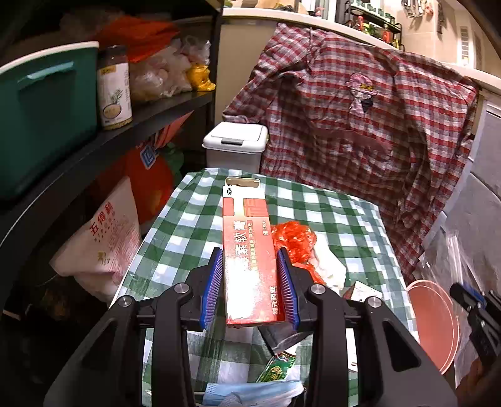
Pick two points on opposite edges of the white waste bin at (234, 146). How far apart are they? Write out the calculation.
True size ≈ 18.9 cm
Edge pixels: (203, 141), (264, 149)
Size in the image = sqrt((264 - 203)^2 + (149 - 141)^2) = 62 px
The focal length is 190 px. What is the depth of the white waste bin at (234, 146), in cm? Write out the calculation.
Distance = focal length * true size / size in the image = 190 * 18.9 / 62 = 57.9 cm
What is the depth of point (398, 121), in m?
0.438
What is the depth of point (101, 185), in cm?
30.8
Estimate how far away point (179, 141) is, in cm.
71.9
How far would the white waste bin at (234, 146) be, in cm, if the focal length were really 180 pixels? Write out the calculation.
Distance = focal length * true size / size in the image = 180 * 18.9 / 62 = 54.9 cm
